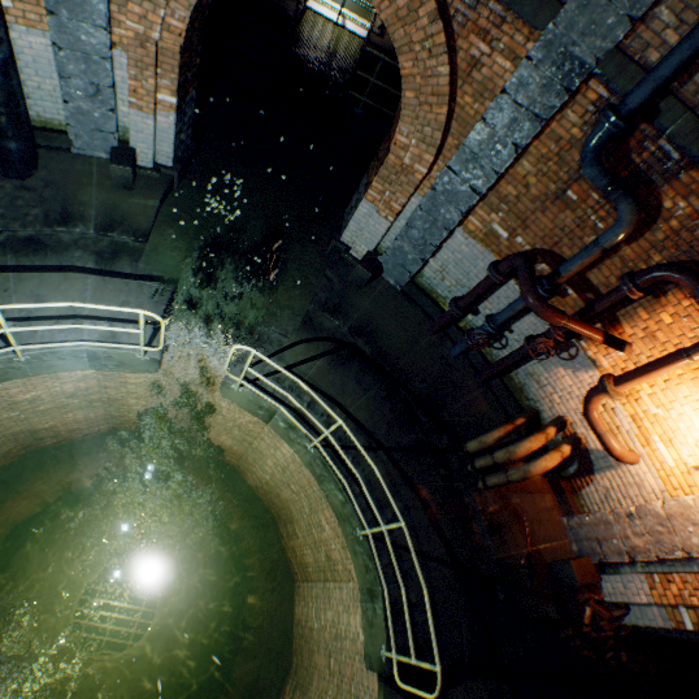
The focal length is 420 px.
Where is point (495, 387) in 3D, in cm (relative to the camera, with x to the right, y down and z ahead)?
(264, 69, 767)

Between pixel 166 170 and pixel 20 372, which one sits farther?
pixel 166 170

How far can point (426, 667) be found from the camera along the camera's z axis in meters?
4.66

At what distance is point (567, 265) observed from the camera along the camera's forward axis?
569 centimetres

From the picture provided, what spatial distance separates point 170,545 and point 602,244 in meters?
15.4

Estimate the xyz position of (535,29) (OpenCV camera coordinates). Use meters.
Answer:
(2.08, -3.60, 4.66)

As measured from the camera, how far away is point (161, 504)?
14.5m

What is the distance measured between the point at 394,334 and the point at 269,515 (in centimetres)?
616

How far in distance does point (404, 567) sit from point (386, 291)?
4599 millimetres

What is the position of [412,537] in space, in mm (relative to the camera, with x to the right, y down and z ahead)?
(928, 2796, 6315)

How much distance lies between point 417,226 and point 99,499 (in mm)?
13708

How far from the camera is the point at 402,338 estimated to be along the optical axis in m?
7.78

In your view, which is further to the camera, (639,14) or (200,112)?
(200,112)

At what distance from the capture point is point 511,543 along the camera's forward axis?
6.80m

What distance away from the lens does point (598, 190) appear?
5314mm

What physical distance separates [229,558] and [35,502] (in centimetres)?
628

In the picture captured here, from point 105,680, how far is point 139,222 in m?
13.7

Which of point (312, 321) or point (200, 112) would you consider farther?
point (200, 112)

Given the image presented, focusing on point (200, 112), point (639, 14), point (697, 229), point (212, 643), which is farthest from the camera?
point (212, 643)

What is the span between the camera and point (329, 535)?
7768mm

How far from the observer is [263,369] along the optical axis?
6.55 metres

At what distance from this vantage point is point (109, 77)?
5533 mm

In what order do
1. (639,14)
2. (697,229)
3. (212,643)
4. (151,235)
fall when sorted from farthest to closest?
1. (212,643)
2. (151,235)
3. (697,229)
4. (639,14)
